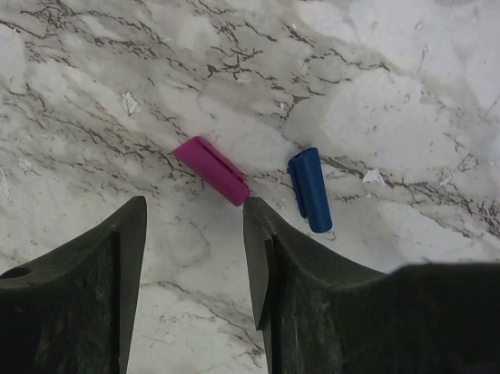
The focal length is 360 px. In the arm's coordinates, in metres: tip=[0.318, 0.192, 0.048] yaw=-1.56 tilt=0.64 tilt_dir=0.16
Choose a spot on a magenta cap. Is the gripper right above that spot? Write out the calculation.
Magenta cap: at (198, 154)
Spot straight below the gripper: (202, 182)
Error right in the picture ≈ -0.001 m
Error up in the picture ≈ 0.015 m
Picture right, in the arm's axes = (cos(yaw), sin(yaw)) = (cos(-1.56), sin(-1.56)) = (0.011, -1.000)
Picture up, in the arm's axes = (-sin(yaw), cos(yaw)) = (1.000, 0.011)
Move = error right · picture right + error up · picture up = -0.001 · (0.011, -1.000) + 0.015 · (1.000, 0.011) = (0.015, 0.001) m
Target = tip + move = (0.318, 0.192) + (0.015, 0.001) = (0.333, 0.193) m
Length of the move = √(0.015² + 0.001²) = 0.015 m
Lined up (within 0.02 m)? 0.015 < 0.02, so yes
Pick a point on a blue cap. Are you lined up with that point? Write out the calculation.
Blue cap: at (305, 169)
Spot straight below the gripper: (202, 182)
Error right in the picture ≈ 0.048 m
Error up in the picture ≈ 0.008 m
Picture right, in the arm's axes = (cos(yaw), sin(yaw)) = (cos(-1.56), sin(-1.56)) = (0.011, -1.000)
Picture up, in the arm's axes = (-sin(yaw), cos(yaw)) = (1.000, 0.011)
Move = error right · picture right + error up · picture up = 0.048 · (0.011, -1.000) + 0.008 · (1.000, 0.011) = (0.009, -0.048) m
Target = tip + move = (0.318, 0.192) + (0.009, -0.048) = (0.327, 0.144) m
Length of the move = √(0.009² + (-0.048)²) = 0.049 m
Lined up (within 0.02 m)? 0.049 ≥ 0.02, so no
